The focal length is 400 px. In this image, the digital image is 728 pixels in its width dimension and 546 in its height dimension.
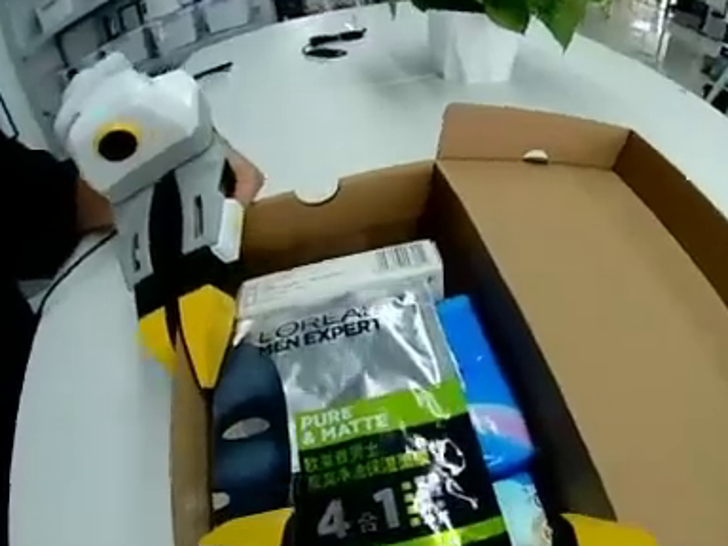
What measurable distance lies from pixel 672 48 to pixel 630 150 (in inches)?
210.33

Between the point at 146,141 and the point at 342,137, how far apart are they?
12.64 inches

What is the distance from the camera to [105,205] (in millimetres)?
406

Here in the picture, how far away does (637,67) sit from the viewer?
683 mm

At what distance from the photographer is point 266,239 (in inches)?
10.11

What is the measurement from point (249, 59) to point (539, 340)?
1.064m

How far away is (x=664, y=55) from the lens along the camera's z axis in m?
3.261

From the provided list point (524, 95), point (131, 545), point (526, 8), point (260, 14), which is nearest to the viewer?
point (131, 545)

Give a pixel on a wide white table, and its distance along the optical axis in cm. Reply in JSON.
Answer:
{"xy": [327, 105], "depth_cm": 57.0}

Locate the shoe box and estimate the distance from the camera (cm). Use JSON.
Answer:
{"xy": [535, 143], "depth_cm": 24.8}

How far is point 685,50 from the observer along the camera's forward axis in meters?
3.077

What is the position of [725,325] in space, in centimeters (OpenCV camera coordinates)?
(20.3, 2.0, 15.7)

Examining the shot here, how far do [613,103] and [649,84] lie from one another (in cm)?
23.0

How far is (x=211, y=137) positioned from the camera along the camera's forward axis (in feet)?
0.713

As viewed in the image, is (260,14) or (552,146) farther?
(260,14)

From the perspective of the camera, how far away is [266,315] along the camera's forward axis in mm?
211

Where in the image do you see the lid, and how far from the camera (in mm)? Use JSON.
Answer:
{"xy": [687, 351], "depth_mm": 143}

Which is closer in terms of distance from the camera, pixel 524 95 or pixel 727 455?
pixel 727 455

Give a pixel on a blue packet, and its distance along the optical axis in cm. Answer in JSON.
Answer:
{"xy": [482, 374], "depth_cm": 17.2}

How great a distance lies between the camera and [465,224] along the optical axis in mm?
207

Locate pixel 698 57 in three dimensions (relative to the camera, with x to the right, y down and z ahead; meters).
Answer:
(3.670, -2.798, 2.921)
